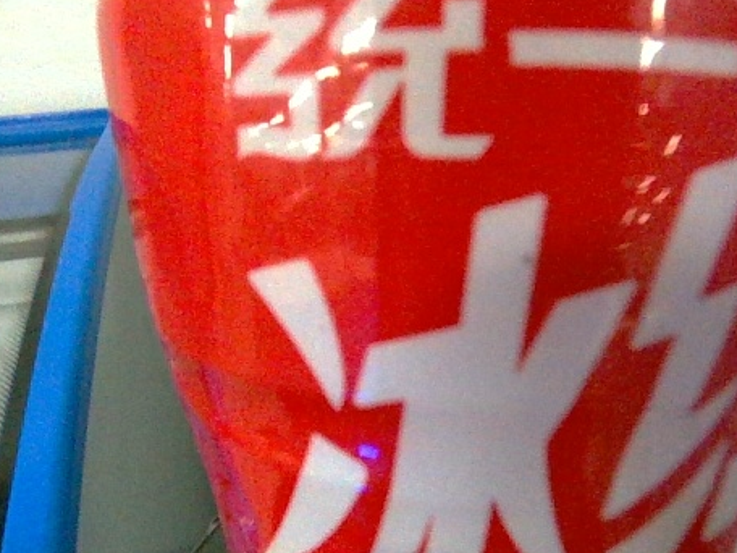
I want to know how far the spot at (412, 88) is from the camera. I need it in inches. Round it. 2 inches.
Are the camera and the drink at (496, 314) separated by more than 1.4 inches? Yes.
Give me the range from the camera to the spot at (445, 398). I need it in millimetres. 60 millimetres.
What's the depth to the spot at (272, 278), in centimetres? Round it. 6 centimetres.
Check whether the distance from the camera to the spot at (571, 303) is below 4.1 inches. Yes.
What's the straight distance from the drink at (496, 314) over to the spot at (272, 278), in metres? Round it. 0.02 metres.
